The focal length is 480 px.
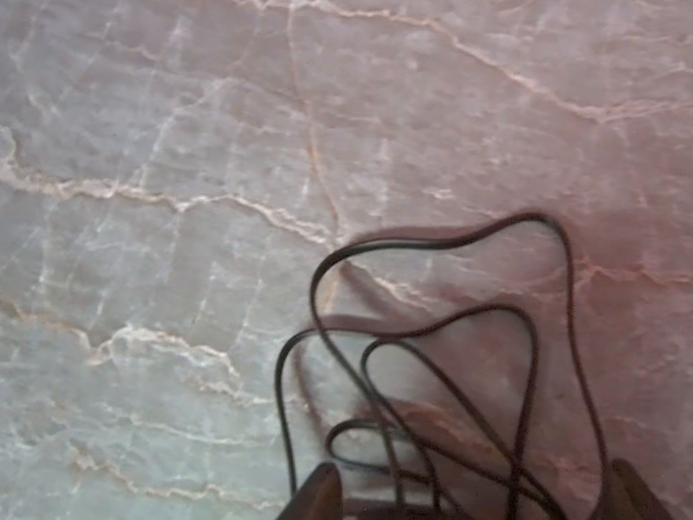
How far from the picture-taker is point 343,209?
0.146 m

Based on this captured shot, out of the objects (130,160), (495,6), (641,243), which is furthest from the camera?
(130,160)

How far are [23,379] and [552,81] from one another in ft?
0.558

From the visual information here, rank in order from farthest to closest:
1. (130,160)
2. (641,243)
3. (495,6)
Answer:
(130,160) > (495,6) > (641,243)

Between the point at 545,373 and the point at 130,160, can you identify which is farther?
the point at 130,160

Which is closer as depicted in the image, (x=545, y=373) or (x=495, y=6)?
(x=545, y=373)

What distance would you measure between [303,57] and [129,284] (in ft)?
0.268

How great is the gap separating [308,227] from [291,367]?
0.037 meters

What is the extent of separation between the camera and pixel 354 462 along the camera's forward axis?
5.20 inches

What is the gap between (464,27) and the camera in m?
0.147

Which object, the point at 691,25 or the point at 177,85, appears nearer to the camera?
the point at 691,25

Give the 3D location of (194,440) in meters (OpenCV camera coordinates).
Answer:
(-0.037, 0.043, 0.145)

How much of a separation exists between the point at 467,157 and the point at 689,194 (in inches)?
2.57

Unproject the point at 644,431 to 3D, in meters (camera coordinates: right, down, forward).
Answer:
(0.076, 0.041, 0.113)

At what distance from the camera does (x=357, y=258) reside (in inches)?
5.60

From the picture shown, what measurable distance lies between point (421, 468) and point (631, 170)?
9.6 cm

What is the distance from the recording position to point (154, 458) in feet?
0.482

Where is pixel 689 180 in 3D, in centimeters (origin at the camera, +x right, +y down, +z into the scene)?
(9.8, -2.1, 11.9)

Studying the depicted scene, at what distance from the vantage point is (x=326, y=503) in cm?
9.4

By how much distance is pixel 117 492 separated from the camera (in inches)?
5.82

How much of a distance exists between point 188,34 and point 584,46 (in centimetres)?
13.0

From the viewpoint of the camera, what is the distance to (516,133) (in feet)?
0.447

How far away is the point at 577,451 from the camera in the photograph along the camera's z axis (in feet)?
0.384
